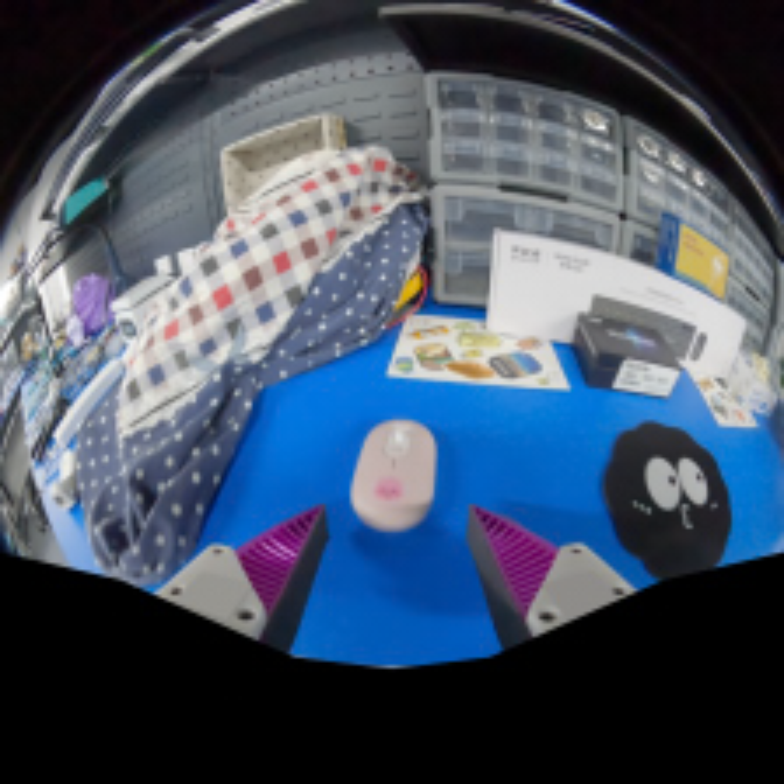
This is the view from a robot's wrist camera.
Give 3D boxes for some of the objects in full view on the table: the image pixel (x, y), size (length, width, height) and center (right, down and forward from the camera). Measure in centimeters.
1. pink computer mouse: [393, 484], [9.5, 5.7, 3.0], [0.4, 6.3, 22.8] cm

